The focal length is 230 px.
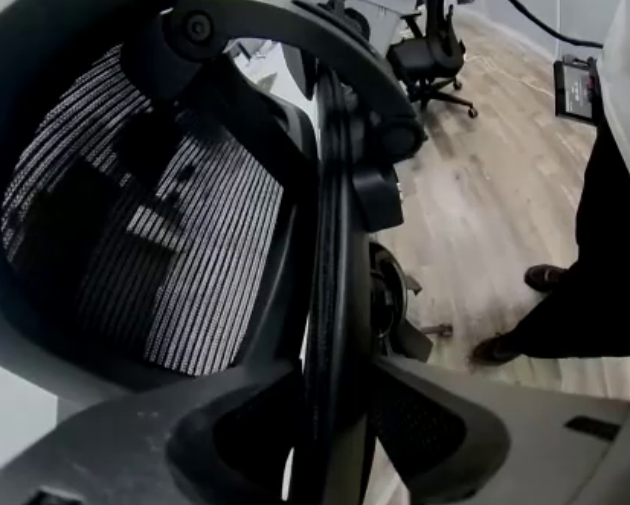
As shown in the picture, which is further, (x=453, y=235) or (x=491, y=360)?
(x=453, y=235)

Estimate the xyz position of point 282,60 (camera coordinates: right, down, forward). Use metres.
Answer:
(-0.231, -1.247, 1.220)

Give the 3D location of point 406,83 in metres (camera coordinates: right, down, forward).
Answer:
(0.542, -1.033, 1.127)

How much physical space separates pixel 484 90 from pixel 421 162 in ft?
2.882

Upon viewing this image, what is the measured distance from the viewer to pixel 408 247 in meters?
1.189

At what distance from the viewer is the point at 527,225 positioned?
869 millimetres

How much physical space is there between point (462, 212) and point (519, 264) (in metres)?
0.399

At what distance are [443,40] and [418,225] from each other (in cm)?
108.1

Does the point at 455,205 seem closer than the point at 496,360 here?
No

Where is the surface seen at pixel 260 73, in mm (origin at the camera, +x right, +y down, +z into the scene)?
(-392, -1199, 1296)

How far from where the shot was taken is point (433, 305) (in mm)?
1009

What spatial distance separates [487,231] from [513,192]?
0.925 feet

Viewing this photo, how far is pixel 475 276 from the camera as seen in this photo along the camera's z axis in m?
0.948

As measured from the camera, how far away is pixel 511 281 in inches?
33.18

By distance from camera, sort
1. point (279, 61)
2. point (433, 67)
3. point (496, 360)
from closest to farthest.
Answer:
1. point (496, 360)
2. point (433, 67)
3. point (279, 61)

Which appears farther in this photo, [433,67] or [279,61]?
[279,61]

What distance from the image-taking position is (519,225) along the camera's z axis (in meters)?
0.893

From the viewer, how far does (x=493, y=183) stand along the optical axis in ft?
3.386

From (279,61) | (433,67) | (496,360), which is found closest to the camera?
(496,360)

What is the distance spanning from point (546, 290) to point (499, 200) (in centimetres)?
52.2

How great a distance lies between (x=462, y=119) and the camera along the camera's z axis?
1273 millimetres

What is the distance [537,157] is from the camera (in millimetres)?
914

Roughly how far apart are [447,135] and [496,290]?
107.7cm
